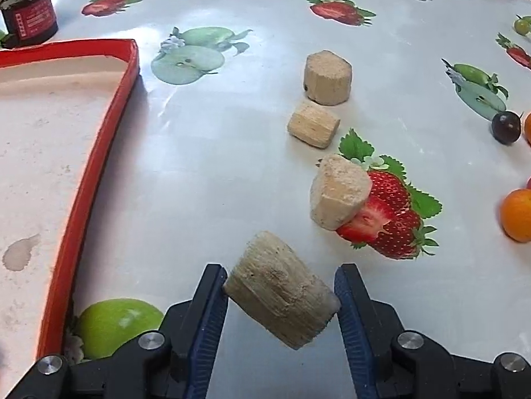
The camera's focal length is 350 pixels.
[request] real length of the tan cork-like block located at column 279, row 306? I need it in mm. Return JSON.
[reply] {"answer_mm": 35}
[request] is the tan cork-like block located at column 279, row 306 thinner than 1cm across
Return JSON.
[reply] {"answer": false}
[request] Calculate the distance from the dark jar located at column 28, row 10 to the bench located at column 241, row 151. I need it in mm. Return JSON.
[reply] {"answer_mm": 277}
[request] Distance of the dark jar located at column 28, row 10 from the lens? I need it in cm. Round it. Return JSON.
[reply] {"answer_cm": 25}
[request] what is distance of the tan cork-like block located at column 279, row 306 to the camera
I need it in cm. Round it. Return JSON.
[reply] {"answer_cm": 10}
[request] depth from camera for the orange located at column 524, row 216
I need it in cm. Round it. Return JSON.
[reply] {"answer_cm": 18}
